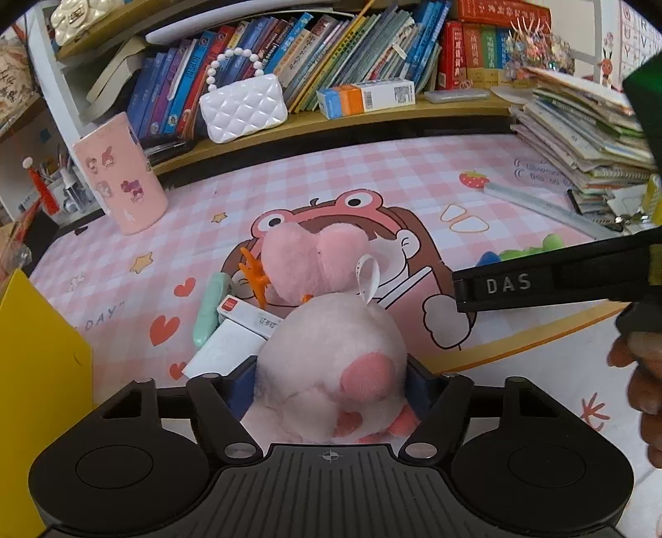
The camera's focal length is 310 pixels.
Depth ordering question: point (552, 174) in front of point (538, 371) relative to the camera? (yes/no) no
Which is nearer to the camera, would you say: point (337, 347) or point (564, 201)? Tell me briefly. Going with point (337, 347).
Can you tell me which is farther away, point (357, 309) or point (339, 241)? Tell me briefly. Point (339, 241) lies farther out.
Point (351, 49) closer than 1 meter to the lens? (yes/no) yes
Taking depth into account, what's the distance between point (552, 174) and point (337, 347)? Tell me briefly. 0.409 meters or so.
So how far is point (339, 241) from point (564, 201)? Tell me briefly. I get 0.289 meters.
